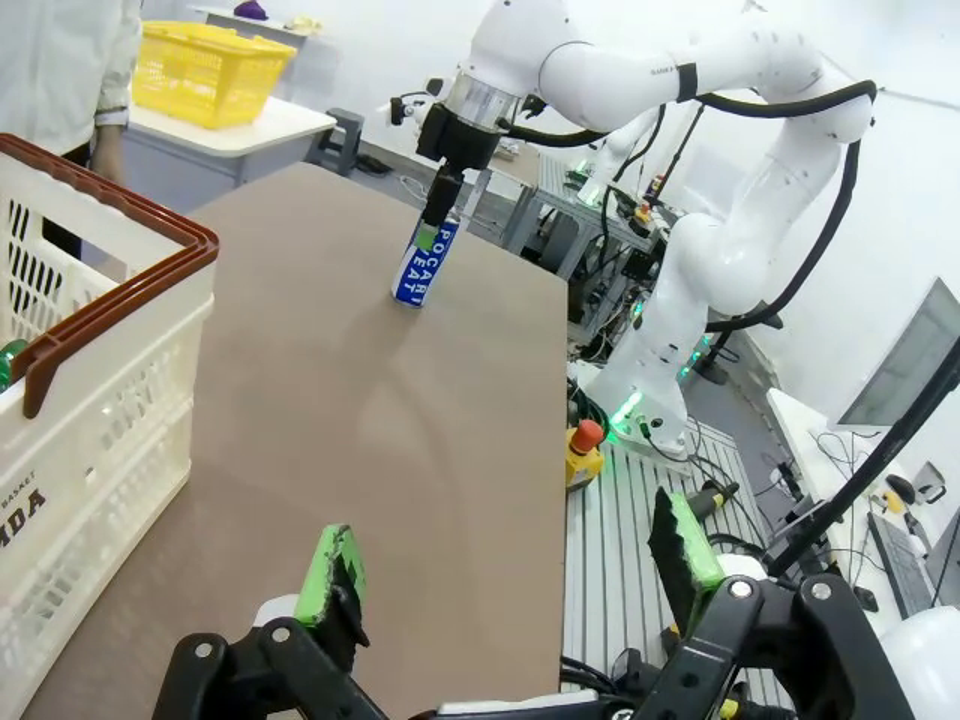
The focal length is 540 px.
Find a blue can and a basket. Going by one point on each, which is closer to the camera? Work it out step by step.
Blue can: at (428, 246), depth ~ 67.9 cm
Basket: at (98, 401), depth ~ 21.4 cm
Depths: 21.4 < 67.9
Answer: basket
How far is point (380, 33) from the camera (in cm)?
349.1
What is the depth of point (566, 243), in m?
2.67
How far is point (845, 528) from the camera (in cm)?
80.9
